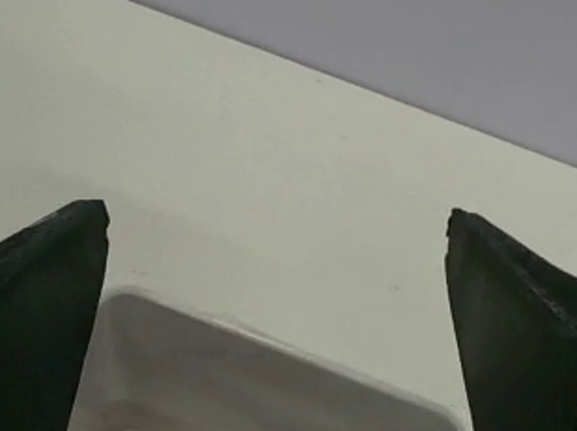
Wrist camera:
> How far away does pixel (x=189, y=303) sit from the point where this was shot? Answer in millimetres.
Approximately 321 millimetres
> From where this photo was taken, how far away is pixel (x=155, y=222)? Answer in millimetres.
Approximately 336 millimetres
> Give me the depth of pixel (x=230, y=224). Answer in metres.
Approximately 0.343 metres
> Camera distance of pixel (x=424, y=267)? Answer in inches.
Approximately 13.8 inches
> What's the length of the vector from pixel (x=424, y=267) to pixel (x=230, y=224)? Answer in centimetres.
Approximately 9.4 centimetres
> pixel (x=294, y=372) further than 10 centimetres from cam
Yes
